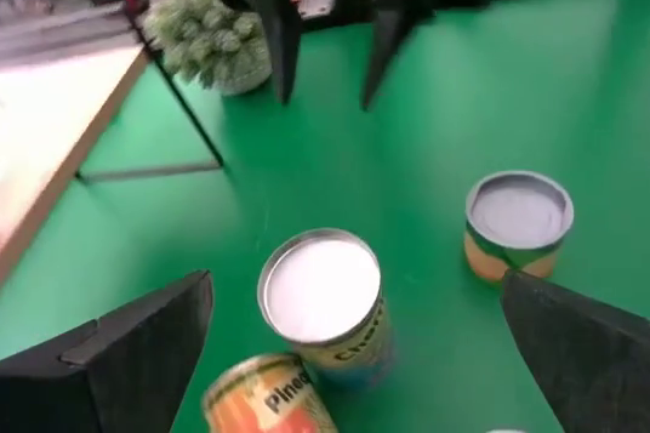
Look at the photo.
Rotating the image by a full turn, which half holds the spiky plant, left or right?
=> left
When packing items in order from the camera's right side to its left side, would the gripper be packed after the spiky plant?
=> no
